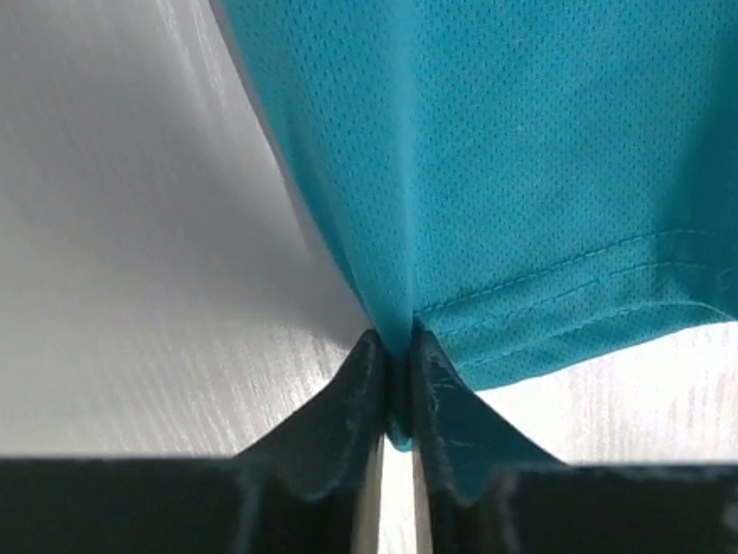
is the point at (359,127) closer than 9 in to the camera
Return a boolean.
True
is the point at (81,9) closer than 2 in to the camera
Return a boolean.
False
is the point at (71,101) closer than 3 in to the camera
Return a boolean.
False
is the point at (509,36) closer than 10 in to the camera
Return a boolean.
True
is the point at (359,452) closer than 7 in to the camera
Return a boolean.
True
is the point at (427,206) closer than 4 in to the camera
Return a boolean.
False
